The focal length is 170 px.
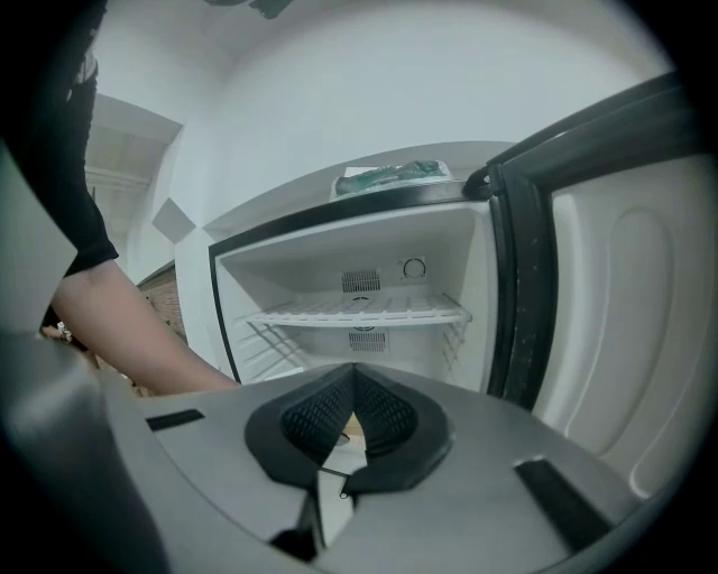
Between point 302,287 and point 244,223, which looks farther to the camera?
point 244,223

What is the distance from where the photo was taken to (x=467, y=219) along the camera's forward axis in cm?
14.1

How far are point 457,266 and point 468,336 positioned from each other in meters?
0.09

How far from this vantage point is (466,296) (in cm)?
18.5

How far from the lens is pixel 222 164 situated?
580mm

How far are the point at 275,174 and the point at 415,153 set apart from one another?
45.7 cm

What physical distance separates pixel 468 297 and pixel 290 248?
9.60 inches

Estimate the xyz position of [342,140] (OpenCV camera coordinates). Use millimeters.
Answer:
(-46, -420, 413)

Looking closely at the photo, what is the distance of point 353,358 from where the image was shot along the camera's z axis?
0.42m

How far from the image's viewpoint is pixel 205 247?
0.70 m

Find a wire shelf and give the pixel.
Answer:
(360, 312)

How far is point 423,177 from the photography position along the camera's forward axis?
189 mm

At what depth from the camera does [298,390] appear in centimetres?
6.7

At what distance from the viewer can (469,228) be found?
0.15 metres

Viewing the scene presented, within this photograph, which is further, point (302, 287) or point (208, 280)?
point (208, 280)

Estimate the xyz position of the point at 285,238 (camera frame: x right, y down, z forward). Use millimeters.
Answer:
(-87, -53, 189)

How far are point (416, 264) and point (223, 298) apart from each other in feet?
1.23

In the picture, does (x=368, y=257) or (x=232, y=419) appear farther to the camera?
(x=368, y=257)
